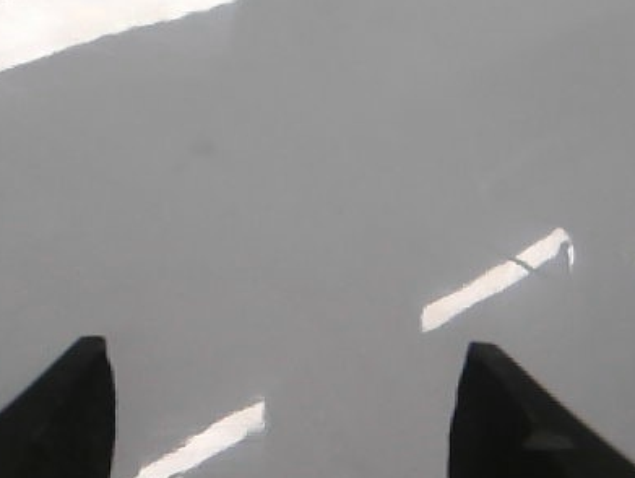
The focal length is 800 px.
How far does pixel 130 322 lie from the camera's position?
0.191 metres

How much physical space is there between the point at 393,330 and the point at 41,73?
0.374 ft

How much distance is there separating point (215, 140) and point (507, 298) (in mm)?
100

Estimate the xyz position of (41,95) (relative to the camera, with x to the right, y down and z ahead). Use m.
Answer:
(-0.067, -0.035, 0.189)

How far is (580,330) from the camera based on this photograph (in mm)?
253

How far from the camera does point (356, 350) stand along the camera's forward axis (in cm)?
21.6

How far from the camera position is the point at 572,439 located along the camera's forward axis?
3.54 inches

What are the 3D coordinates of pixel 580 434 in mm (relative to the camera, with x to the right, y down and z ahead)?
(29, 21, 92)

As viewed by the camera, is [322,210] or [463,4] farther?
[463,4]

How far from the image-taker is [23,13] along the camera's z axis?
0.626 ft

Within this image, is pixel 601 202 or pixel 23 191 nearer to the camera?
pixel 23 191

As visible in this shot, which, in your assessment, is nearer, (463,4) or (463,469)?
(463,469)

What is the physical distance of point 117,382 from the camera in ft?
0.614

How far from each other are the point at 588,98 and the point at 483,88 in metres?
0.044

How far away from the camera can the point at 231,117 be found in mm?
211

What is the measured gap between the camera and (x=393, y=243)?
8.97 inches

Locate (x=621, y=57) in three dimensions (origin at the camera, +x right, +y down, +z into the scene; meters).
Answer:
(0.107, -0.064, 0.284)

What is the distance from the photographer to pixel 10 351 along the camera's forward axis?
178 mm

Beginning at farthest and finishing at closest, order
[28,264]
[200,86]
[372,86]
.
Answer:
[372,86], [200,86], [28,264]

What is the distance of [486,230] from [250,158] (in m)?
0.078

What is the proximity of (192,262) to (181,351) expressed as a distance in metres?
0.022

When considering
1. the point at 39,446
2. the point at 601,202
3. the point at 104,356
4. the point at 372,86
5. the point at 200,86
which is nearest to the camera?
the point at 39,446
